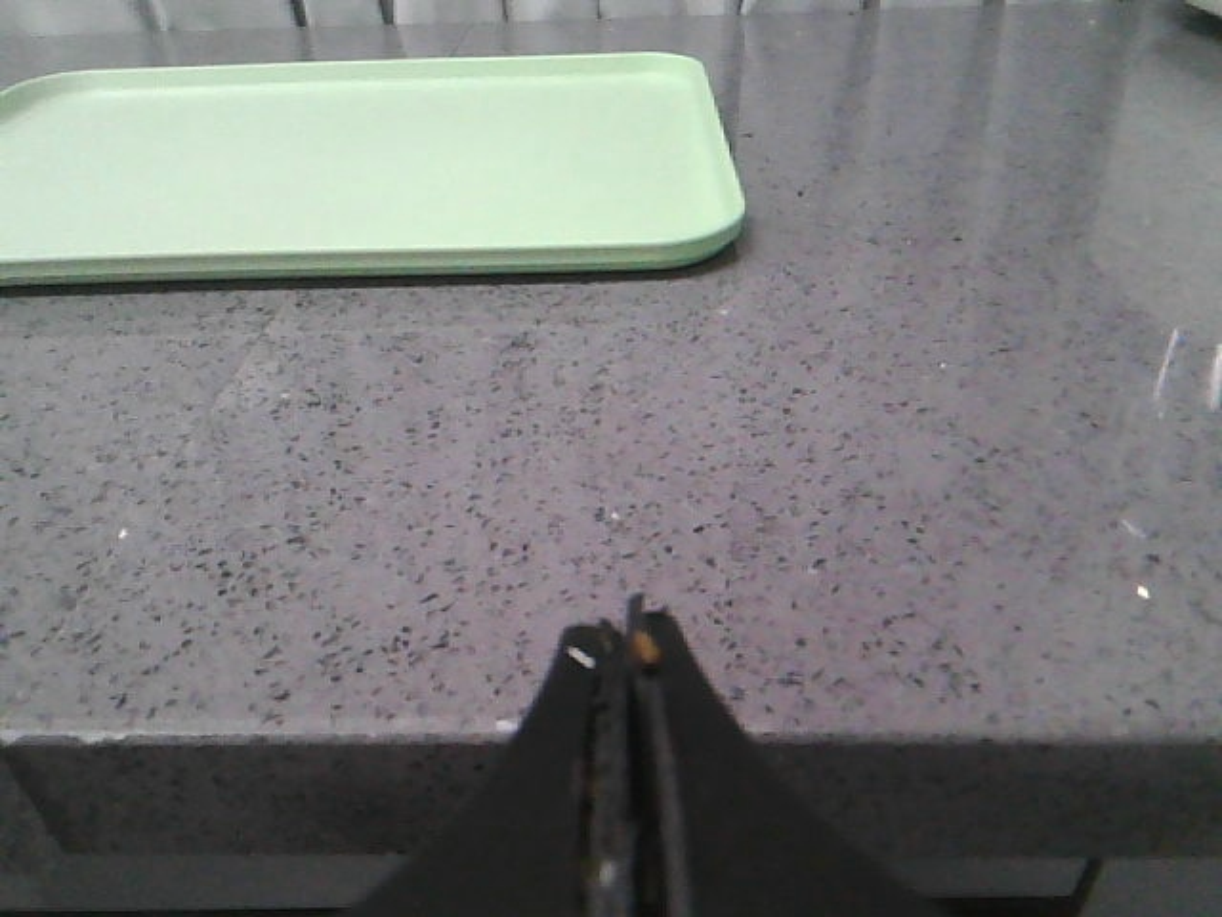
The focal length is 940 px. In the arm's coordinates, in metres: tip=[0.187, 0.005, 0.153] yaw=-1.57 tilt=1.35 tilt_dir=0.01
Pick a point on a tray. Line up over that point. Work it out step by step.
Tray: pixel (365, 161)
Where the gripper would land: (650, 912)
Offset right in the image: about -0.113 m
Offset up in the image: about 0.343 m
Image right, in the arm's axes = (cos(yaw), sin(yaw)) = (cos(-1.57), sin(-1.57)) = (0.001, -1.000)
Image up, in the arm's axes = (-sin(yaw), cos(yaw)) = (1.000, 0.001)
Move = offset right * image right + offset up * image up = -0.113 * (0.001, -1.000) + 0.343 * (1.000, 0.001) = (0.343, 0.113) m
Target = tip + move = (0.187, 0.005) + (0.343, 0.113) = (0.530, 0.118) m
Distance to move = sqrt(0.343^2 + 0.113^2) = 0.361 m
Already lined up (within 0.02 m)? 0.361 >= 0.02, so no
